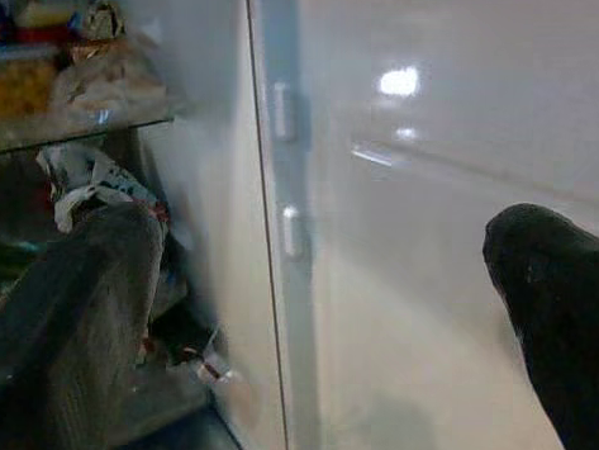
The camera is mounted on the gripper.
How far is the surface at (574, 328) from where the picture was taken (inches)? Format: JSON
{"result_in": 3}
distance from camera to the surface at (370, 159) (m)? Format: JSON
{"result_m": 0.27}
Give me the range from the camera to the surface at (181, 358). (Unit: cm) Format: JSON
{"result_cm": 54}
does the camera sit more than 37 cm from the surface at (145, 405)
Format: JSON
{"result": true}
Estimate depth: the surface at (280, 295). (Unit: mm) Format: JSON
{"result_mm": 371}
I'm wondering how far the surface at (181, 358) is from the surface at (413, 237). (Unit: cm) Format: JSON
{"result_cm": 36}
